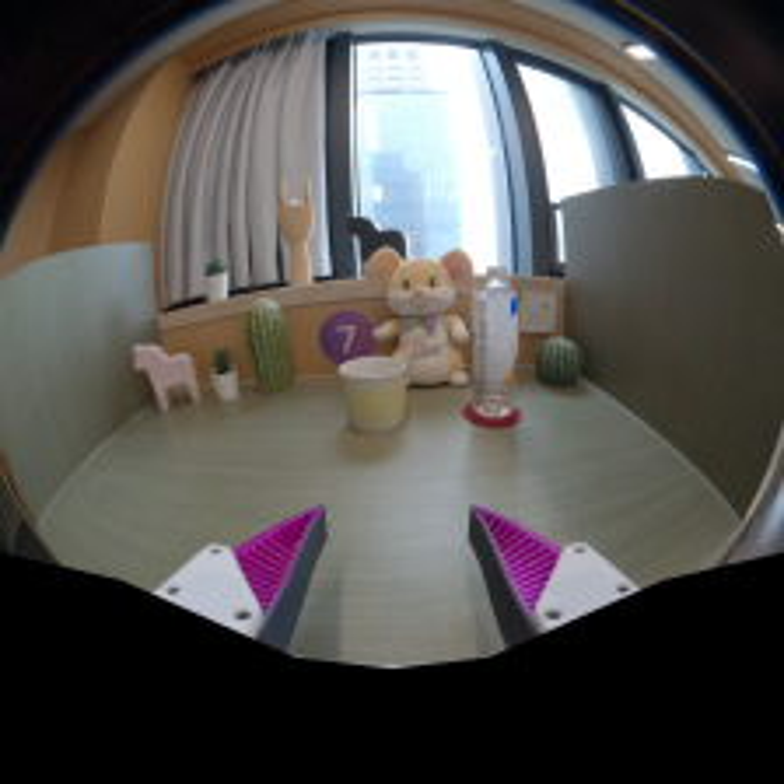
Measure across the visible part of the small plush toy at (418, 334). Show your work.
Physical size ~ 22.0 cm
Endpoints: (418, 260), (418, 383)
Size in pixels = 383 - 260 = 123 px
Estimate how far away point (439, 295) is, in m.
0.503
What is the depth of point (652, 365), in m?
0.346
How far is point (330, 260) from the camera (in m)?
1.029
